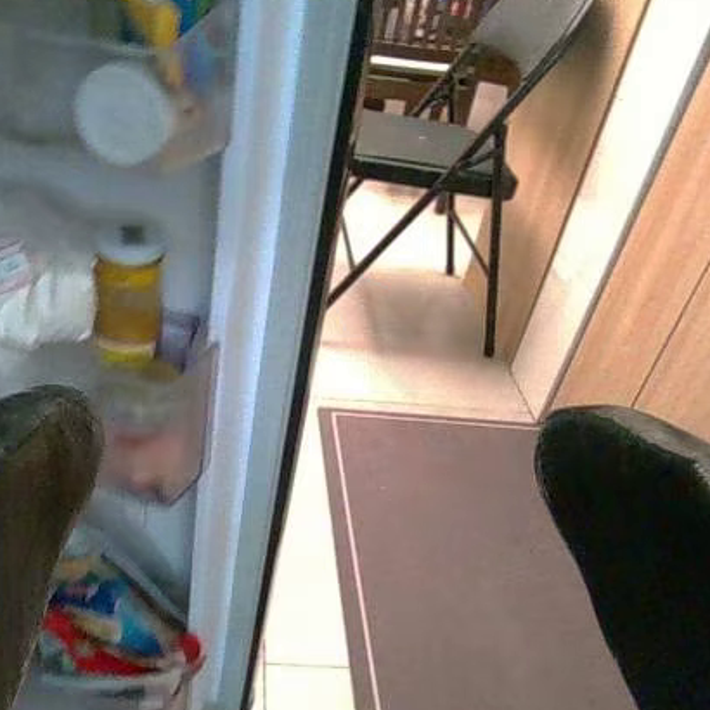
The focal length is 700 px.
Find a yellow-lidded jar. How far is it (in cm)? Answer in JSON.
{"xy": [132, 251], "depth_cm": 40.9}
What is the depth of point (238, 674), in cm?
74.1
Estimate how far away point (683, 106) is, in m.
1.130
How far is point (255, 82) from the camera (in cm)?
37.0
